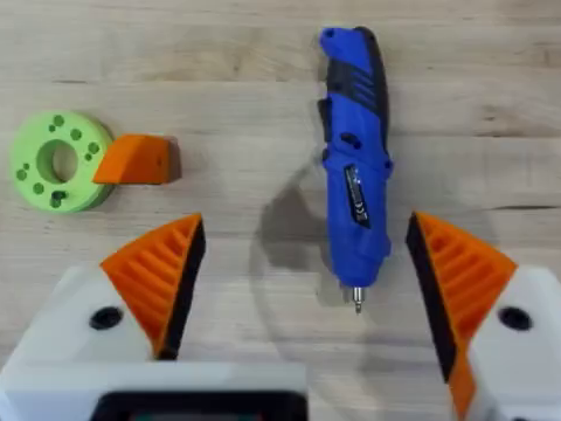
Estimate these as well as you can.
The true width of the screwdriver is 0.053 m.
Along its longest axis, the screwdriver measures 0.199 m.
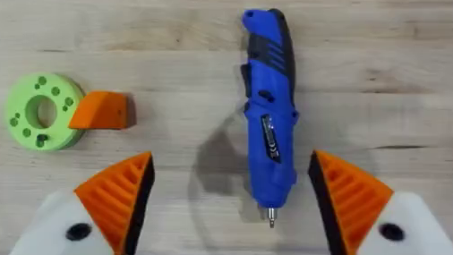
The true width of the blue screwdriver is 0.053 m.
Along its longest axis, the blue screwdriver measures 0.200 m.
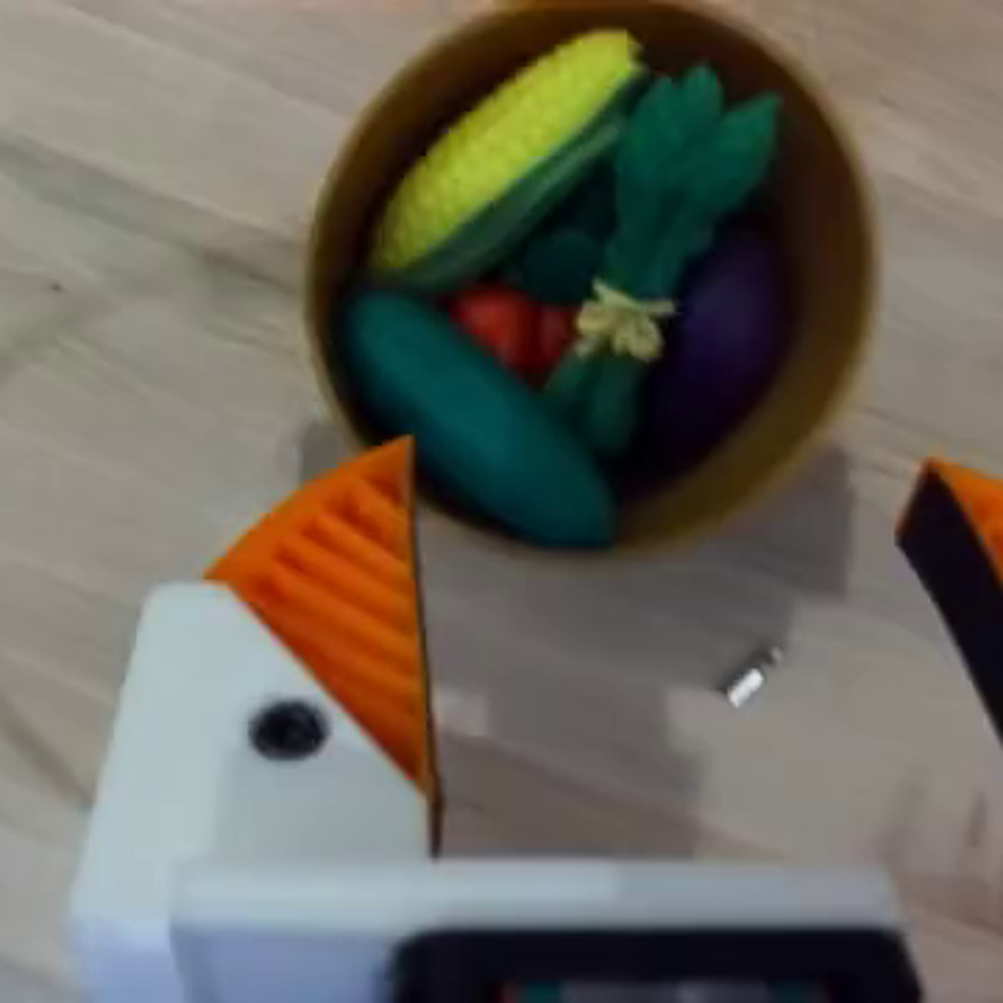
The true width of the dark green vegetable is 0.036 m.
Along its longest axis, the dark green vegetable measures 0.095 m.
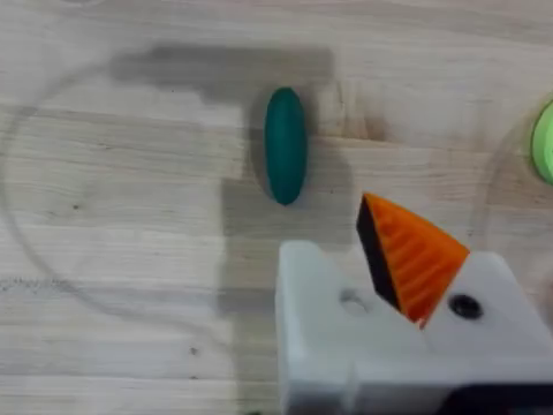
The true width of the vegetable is 0.034 m.
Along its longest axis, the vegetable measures 0.089 m.
